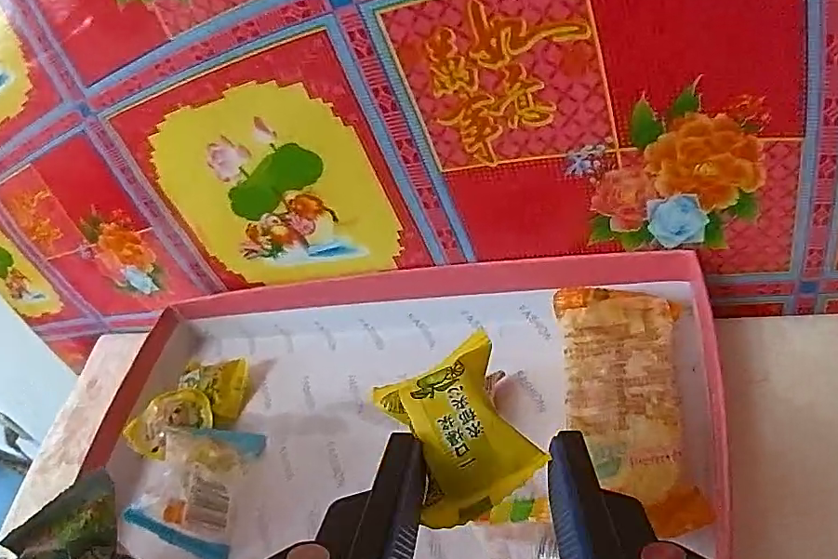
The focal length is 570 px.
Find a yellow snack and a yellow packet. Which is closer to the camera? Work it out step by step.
Yellow snack: at (480, 456), depth ≈ 12.4 cm
Yellow packet: at (170, 409), depth ≈ 24.9 cm
Compare the depths: 12.4 < 24.9
Closer to the camera: yellow snack
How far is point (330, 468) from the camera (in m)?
0.23
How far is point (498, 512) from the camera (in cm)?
17.7
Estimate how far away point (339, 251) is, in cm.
25.2
